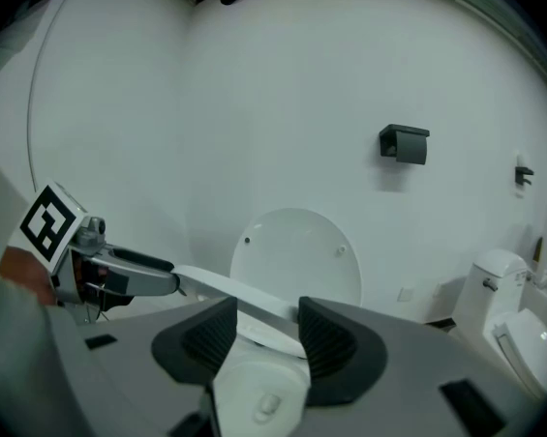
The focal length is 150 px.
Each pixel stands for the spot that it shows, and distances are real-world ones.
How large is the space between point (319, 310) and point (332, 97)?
2.398 ft

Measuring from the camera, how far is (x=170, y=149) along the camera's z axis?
0.670 meters

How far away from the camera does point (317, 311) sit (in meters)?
0.079

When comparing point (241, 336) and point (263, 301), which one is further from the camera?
point (241, 336)

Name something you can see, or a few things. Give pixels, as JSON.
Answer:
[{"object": "white band", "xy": [241, 305]}]

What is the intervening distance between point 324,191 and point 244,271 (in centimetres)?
43.8

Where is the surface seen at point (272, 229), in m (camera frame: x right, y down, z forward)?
(-0.002, 0.029, 0.378)

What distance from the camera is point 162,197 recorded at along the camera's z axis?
0.644m

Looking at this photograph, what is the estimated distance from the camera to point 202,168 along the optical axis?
2.323ft

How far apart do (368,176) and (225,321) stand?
0.656 m

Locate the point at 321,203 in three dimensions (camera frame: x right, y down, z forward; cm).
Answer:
(20.4, -6.4, 59.9)

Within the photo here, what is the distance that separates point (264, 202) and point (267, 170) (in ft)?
0.471

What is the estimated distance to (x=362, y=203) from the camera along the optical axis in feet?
1.820

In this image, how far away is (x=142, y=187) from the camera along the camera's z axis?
53.1cm

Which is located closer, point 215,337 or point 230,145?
point 215,337

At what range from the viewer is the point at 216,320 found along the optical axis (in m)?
0.072

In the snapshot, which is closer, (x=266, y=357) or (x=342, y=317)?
(x=342, y=317)

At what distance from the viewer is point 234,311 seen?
3.66 inches
